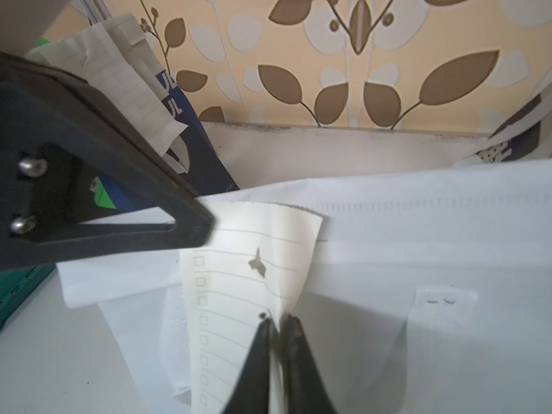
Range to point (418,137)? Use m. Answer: about 0.461 m
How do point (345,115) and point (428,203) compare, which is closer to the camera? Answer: point (428,203)
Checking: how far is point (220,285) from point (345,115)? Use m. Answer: about 0.490 m
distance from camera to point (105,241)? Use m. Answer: about 0.102 m
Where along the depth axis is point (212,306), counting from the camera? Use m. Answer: about 0.122 m
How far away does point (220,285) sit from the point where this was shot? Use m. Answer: about 0.120 m
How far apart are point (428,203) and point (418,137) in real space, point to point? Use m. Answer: about 0.458 m
